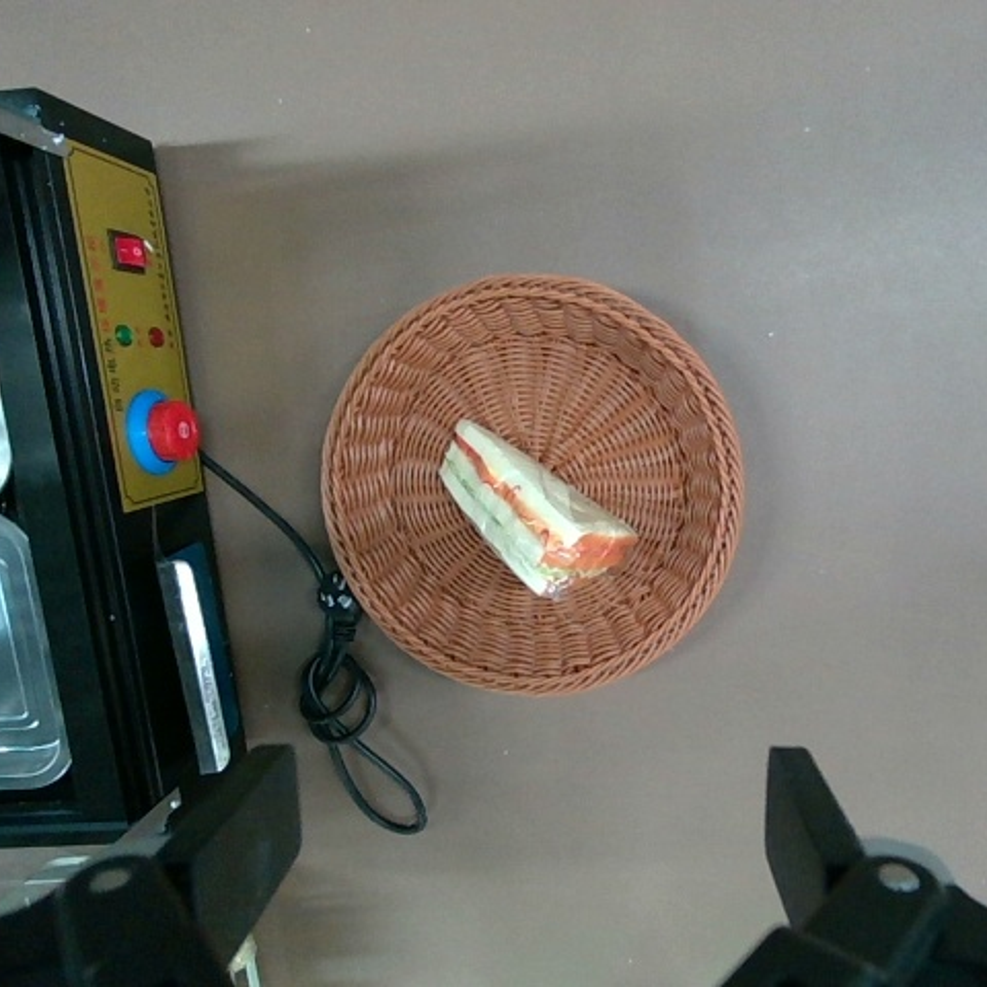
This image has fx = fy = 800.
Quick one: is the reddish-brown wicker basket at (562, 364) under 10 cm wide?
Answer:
No.
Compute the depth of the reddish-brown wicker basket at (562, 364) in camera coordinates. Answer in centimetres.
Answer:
Approx. 57.0 cm.
